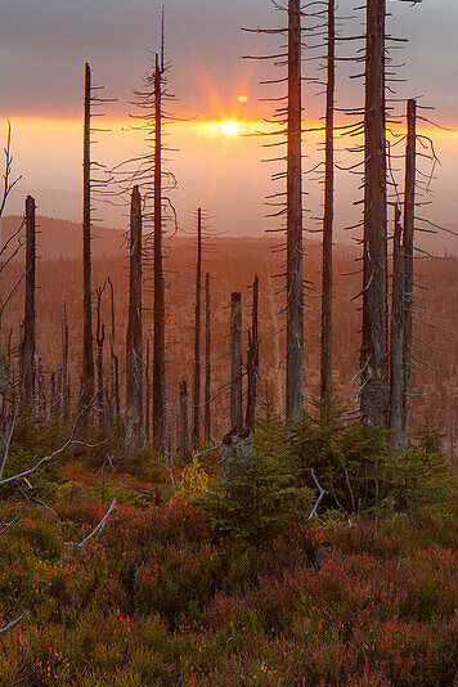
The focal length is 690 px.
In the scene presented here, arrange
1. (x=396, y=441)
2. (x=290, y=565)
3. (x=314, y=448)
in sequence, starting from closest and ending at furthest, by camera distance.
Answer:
1. (x=290, y=565)
2. (x=314, y=448)
3. (x=396, y=441)

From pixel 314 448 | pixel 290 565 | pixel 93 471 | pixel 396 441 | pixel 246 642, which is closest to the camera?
pixel 246 642

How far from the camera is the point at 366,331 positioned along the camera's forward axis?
1232 cm

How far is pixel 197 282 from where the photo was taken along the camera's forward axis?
3472 cm

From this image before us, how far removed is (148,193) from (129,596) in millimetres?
19934

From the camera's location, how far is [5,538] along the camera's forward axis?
795 centimetres

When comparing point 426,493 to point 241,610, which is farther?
point 426,493

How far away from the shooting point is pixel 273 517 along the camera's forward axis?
7.92m

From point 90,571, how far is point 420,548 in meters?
3.85

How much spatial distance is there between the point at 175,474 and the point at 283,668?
13.7 m

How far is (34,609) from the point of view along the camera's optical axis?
6709mm

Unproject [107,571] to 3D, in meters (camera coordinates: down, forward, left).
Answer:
(2.44, 7.46, 1.29)

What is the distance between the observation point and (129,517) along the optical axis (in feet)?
30.1

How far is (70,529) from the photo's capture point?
8786mm

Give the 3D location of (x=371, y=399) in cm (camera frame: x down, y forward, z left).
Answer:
(96, 1175, -245)

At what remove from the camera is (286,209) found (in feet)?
66.3

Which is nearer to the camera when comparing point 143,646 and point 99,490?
point 143,646

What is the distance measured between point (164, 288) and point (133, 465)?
7.82 m

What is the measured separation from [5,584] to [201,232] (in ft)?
90.7

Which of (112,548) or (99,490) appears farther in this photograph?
(99,490)

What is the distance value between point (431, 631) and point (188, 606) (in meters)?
2.49

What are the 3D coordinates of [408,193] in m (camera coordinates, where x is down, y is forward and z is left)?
(-4.94, 22.38, -5.93)

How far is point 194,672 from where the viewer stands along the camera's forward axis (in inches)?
221
